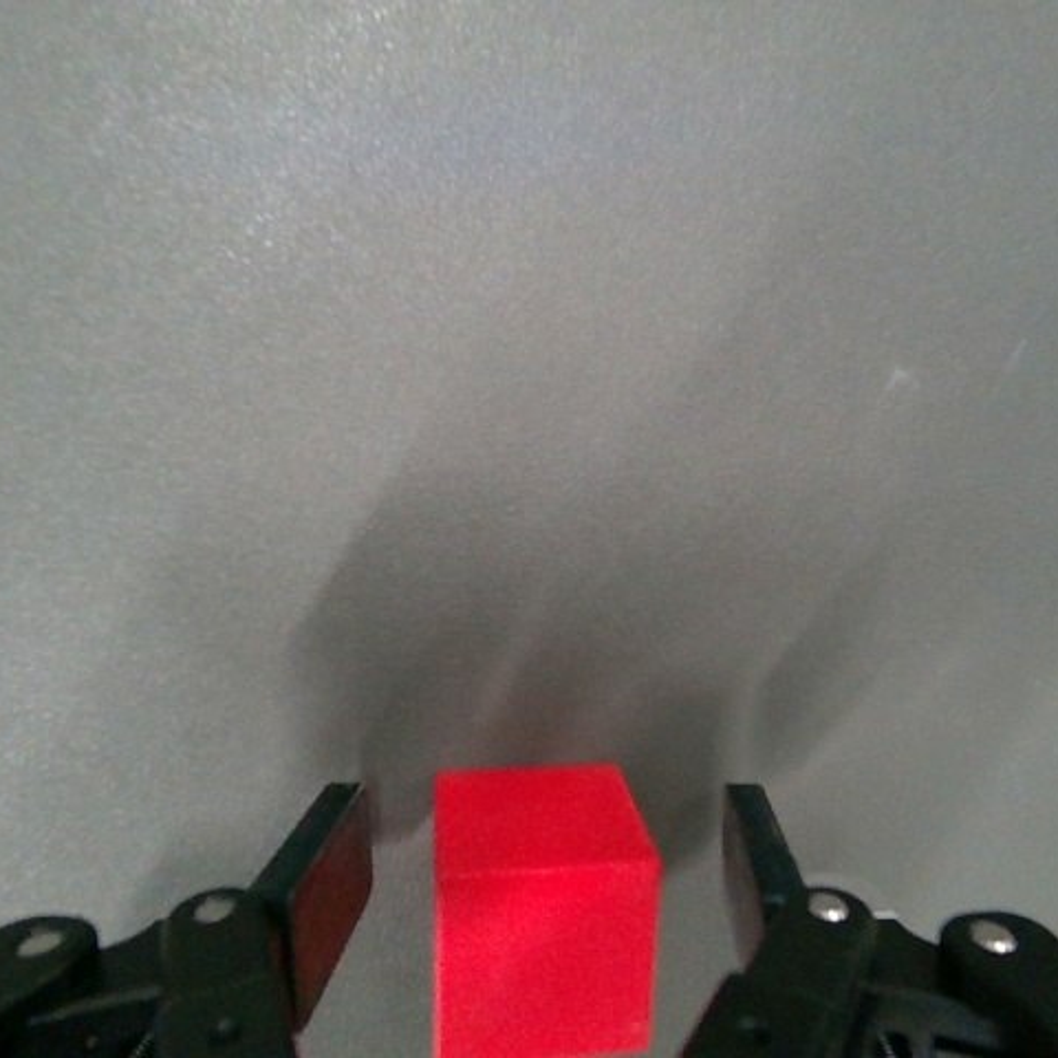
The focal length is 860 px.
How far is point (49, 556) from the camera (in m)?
0.138
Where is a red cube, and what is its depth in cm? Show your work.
Pixel: (545, 854)
Edges: (437, 911), (657, 911)
Apparent size = 657 − 437 = 220 px
True size ≈ 3.3 cm
Distance from the camera = focal length × true size / apparent size = 860 × 3.3 / 220 = 12.9 cm
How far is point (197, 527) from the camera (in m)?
0.141
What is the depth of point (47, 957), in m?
0.102
